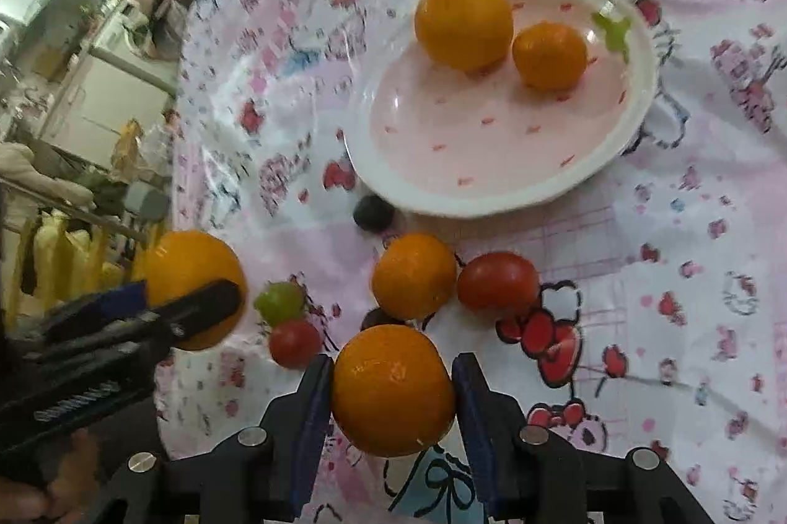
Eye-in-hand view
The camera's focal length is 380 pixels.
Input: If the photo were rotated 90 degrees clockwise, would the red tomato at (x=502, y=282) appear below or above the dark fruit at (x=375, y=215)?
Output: below
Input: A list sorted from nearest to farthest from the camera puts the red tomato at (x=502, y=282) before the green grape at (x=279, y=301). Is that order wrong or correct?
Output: correct
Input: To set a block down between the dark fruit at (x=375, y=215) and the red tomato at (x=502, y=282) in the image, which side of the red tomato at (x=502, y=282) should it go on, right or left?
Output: left
